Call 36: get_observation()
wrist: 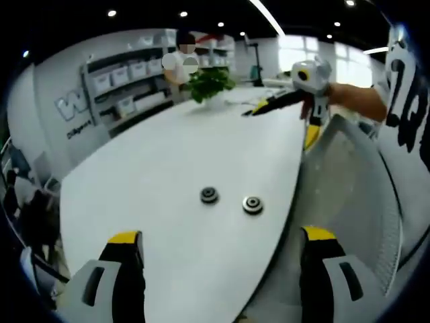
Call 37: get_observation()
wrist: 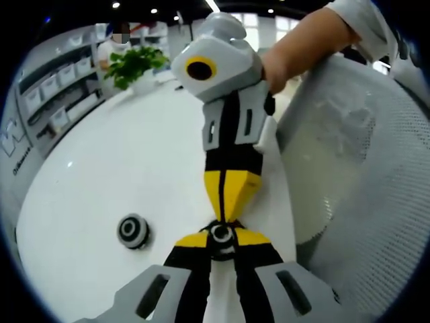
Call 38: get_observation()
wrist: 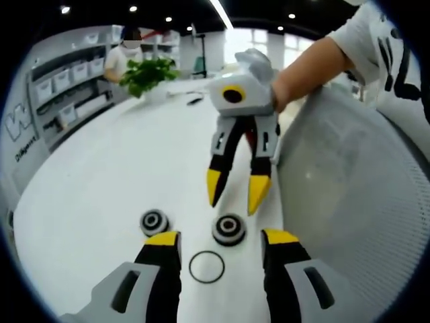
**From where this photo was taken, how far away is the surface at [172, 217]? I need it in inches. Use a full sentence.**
The surface at [172, 217] lies at roughly 8 inches from the camera.

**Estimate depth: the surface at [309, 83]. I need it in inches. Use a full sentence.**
Looking through the camera, the surface at [309, 83] is about 8 inches away.

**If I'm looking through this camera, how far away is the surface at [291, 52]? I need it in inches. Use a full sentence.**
The surface at [291, 52] has a depth from the camera of 116 inches.

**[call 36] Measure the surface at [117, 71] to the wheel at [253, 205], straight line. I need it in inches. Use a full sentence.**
The distance of the surface at [117, 71] from the wheel at [253, 205] is about 93 inches.

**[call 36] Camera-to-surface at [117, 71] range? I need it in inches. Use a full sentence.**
The distance between the lens and the surface at [117, 71] is 52 inches.

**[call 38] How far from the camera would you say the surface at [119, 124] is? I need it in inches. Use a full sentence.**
The range from the camera to the surface at [119, 124] is 21 inches.

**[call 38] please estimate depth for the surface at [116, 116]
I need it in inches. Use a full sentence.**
The distance between the lens and the surface at [116, 116] is 26 inches.

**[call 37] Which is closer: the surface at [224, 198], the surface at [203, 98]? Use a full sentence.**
Comparing how far the surface at [224, 198] and the surface at [203, 98] are from the camera, the nearer is the surface at [224, 198].

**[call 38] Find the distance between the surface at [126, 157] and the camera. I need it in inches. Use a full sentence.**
The surface at [126, 157] appears at a camera distance of 13 inches.

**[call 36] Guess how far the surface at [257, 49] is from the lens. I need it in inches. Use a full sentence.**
The z-distance from the camera to the surface at [257, 49] is 61 inches.

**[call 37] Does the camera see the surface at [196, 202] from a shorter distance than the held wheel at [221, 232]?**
no

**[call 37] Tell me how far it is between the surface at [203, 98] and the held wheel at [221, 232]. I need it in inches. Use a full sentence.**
The actual distance between the surface at [203, 98] and the held wheel at [221, 232] is close to 6 inches.

